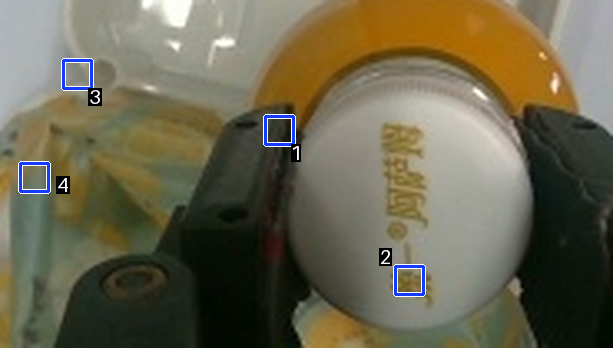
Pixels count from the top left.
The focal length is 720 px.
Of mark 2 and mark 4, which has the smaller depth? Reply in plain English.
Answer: Mark 2 sits closer.
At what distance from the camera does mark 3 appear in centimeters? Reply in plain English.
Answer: Its depth is about 35.6cm.
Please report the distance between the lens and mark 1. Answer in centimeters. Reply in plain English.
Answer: Maybe 10.0cm.
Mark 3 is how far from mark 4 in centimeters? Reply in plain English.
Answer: Just about 12.4cm.
